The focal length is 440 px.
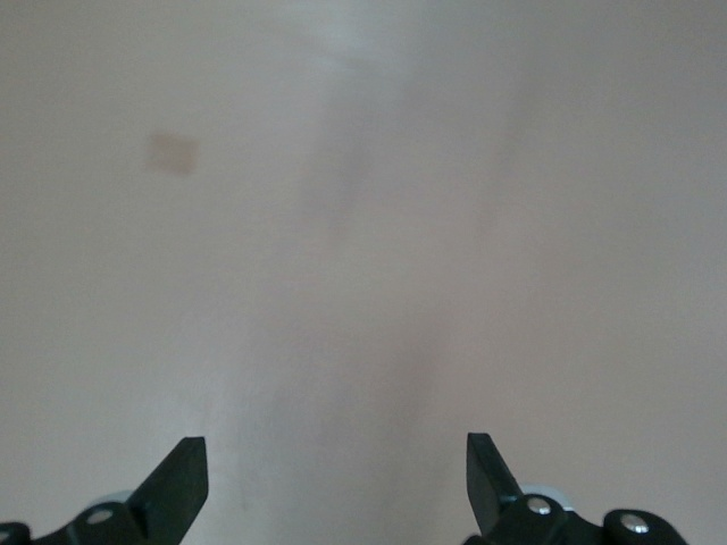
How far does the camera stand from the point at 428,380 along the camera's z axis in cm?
31.6

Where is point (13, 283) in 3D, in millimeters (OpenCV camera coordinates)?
(-227, 4, 279)

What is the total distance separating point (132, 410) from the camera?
0.298 meters

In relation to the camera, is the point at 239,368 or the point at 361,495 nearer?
the point at 239,368

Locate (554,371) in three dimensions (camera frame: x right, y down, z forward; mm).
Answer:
(139, 70, 325)

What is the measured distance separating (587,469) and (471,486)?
25.4cm

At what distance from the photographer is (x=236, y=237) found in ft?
0.947

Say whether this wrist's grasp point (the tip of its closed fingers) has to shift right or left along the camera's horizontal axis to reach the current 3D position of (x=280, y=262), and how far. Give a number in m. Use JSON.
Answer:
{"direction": "left", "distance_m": 0.048}

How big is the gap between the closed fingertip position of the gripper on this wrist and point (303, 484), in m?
0.181

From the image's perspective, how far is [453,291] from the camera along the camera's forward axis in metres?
0.308

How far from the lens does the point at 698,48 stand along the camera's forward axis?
0.988ft

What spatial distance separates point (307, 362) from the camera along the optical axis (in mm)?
305

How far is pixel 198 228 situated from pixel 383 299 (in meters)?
0.131

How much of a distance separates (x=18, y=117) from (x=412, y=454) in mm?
340

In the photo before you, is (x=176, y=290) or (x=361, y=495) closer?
(x=176, y=290)

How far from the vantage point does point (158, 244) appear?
28.5 cm

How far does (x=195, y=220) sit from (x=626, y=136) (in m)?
0.299

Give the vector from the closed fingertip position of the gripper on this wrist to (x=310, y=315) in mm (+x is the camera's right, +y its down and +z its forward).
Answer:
(-28, -37, 137)

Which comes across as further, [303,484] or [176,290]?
[303,484]

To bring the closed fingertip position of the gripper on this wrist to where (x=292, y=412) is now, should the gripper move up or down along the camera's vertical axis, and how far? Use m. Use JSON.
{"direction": "down", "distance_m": 0.033}

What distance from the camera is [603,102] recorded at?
300 mm

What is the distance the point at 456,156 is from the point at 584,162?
0.092 metres

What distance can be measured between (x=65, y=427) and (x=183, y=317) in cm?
11.1

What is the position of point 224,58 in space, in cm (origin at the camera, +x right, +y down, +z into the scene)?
(-8.9, -13.7, 27.3)

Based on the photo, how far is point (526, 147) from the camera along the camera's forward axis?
299mm
